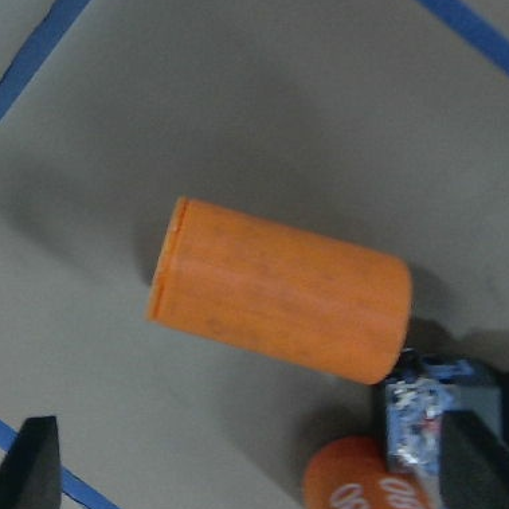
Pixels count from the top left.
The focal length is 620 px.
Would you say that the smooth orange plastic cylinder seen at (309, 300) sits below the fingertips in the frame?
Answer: no
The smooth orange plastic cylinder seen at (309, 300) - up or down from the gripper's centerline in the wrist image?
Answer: up
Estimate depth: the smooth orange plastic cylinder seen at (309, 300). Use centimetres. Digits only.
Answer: 19.7
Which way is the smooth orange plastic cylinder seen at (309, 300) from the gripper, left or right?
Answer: right
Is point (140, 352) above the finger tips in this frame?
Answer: yes
